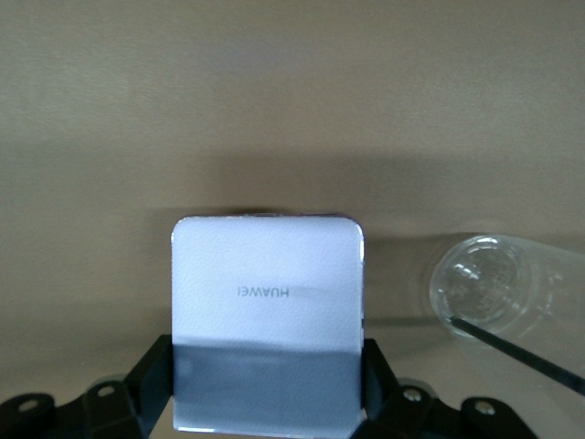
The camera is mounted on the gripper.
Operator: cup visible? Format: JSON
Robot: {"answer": true}
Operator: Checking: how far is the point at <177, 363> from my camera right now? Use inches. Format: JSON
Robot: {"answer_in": 5.5}
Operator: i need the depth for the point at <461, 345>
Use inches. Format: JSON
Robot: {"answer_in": 8.5}
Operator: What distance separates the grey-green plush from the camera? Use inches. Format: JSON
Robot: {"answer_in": null}
